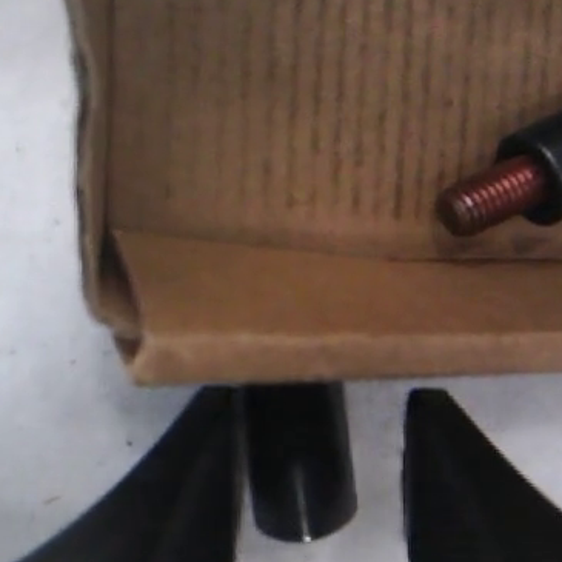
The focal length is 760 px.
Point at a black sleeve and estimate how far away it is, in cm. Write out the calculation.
Position in the image: (296, 468)
Edges: (248, 466), (351, 455)
Size in pixels = sqrt((351 - 248)**2 + (466 - 455)**2) = 104 px
Real size ~ 1.7 cm
Depth = focal length * real size / size in pixels = 760 * 1.7 / 104 = 12.4 cm
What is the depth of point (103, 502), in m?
0.08
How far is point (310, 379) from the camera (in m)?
0.09
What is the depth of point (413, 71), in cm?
13.4
